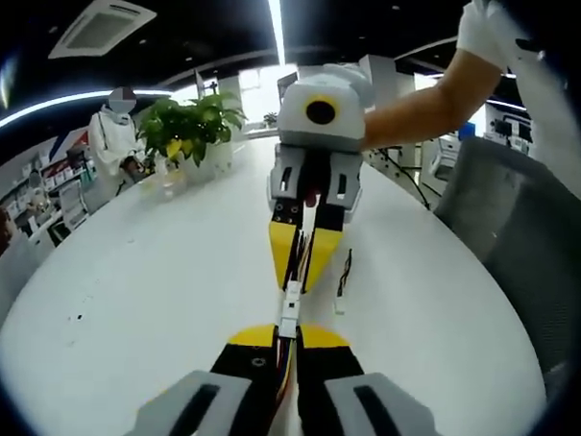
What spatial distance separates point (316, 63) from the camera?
431.5cm

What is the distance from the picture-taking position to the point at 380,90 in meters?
3.92

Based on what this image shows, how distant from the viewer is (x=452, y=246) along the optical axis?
22.4 centimetres

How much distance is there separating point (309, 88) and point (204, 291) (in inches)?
9.08

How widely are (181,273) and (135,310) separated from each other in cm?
8.5

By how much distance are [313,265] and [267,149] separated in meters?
1.03

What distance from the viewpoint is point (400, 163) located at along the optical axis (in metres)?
3.29

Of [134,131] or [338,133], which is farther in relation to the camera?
[134,131]

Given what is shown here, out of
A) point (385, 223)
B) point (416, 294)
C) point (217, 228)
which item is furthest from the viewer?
point (217, 228)

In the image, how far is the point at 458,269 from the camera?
0.18 metres

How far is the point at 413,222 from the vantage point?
0.957ft

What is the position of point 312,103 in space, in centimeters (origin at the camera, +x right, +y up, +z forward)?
(1.8, 9.2, 14.2)

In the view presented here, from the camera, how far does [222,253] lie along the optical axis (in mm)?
271

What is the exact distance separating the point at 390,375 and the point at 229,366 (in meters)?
0.13

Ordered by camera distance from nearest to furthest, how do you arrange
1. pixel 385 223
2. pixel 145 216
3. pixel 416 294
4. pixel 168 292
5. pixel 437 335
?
pixel 437 335 → pixel 416 294 → pixel 168 292 → pixel 385 223 → pixel 145 216

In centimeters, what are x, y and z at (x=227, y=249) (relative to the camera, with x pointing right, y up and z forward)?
(-9.1, -4.4, 27.9)

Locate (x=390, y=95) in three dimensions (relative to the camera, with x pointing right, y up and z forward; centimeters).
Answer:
(248.5, 311.4, 394.9)

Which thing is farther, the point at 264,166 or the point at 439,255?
the point at 264,166

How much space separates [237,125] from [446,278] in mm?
721

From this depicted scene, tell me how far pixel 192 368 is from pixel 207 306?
0.240 ft

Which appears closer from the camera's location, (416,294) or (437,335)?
(437,335)

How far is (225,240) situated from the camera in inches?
11.84

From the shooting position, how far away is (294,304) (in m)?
0.13
